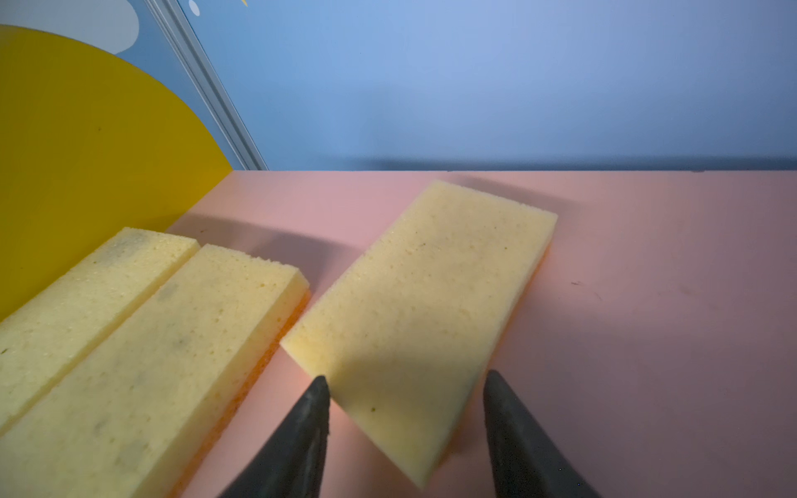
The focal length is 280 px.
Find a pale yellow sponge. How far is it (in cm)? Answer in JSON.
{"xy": [399, 334], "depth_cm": 10.4}
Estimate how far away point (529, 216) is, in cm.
13.4
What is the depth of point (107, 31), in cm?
41.5
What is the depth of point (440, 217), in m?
0.142
